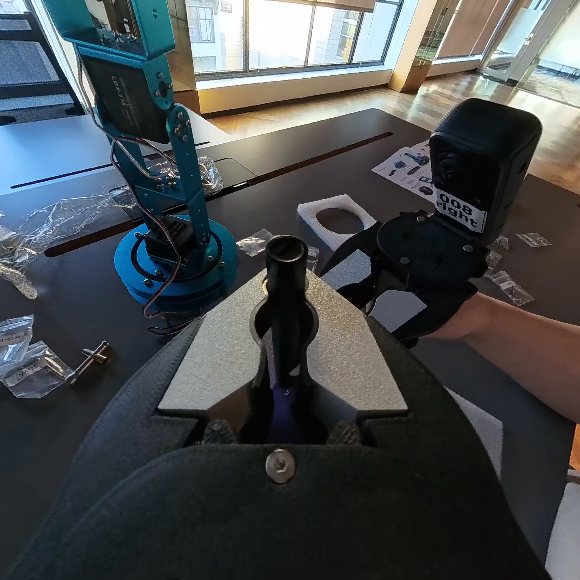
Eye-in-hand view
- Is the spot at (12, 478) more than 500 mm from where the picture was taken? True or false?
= false
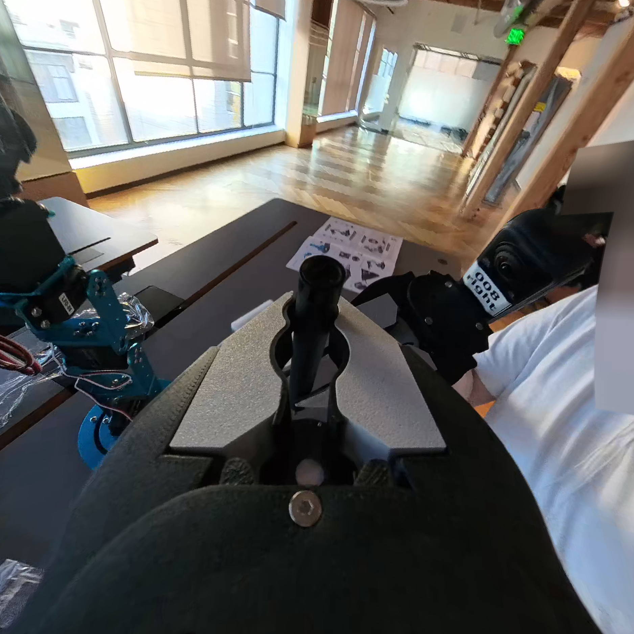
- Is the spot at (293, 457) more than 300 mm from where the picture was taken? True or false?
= true
